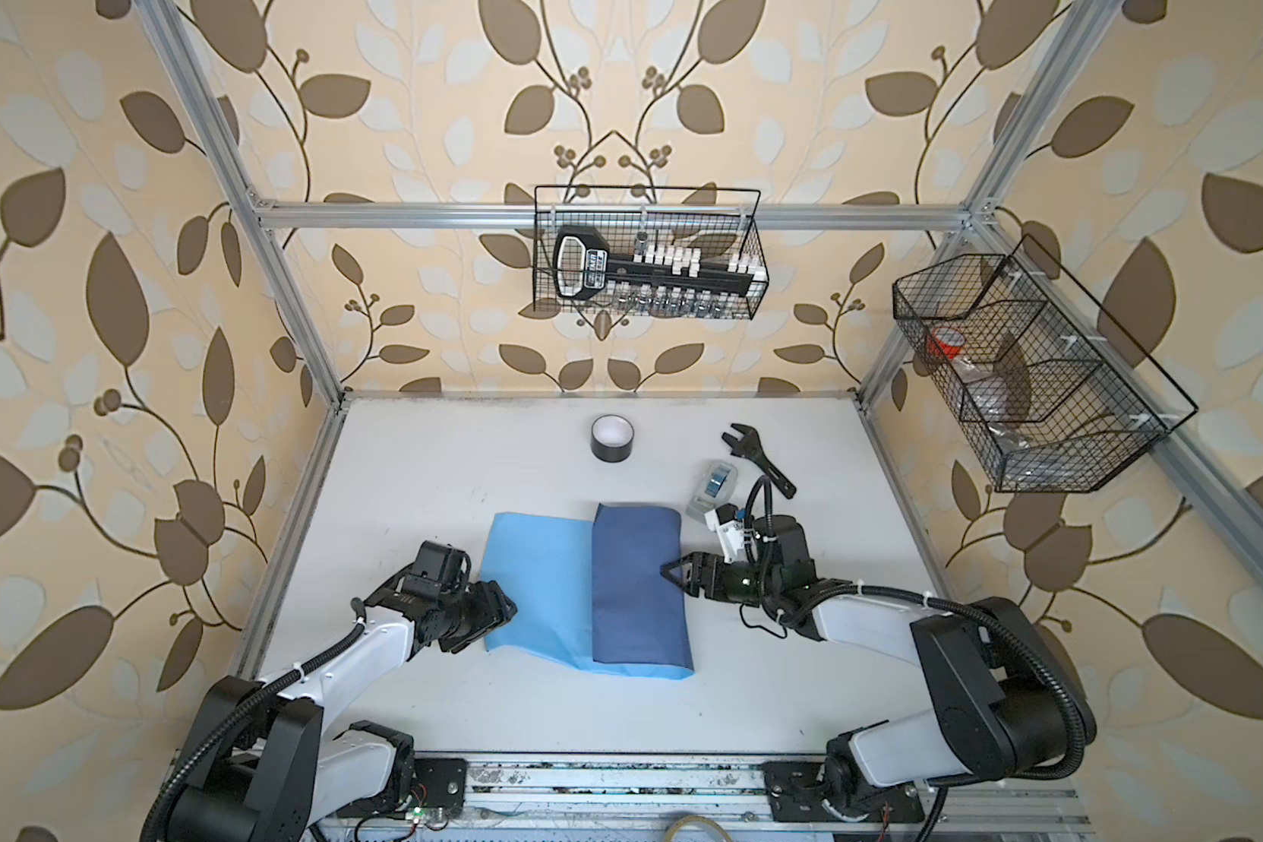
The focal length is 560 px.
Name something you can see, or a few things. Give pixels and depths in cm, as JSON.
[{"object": "socket set holder", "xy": [650, 280], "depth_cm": 87.2}, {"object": "red object in basket", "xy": [944, 343], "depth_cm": 81.4}, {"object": "black adjustable wrench", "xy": [746, 441], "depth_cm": 113.1}, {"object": "black tape roll", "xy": [611, 435], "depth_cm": 114.6}, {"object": "aluminium base rail", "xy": [504, 795], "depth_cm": 76.4}, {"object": "white tape dispenser", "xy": [717, 482], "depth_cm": 102.1}]
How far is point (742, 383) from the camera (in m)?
1.234
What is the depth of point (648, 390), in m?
1.260
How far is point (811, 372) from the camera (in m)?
1.209
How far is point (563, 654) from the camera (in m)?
0.869
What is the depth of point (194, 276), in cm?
81.6
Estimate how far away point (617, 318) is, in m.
1.108
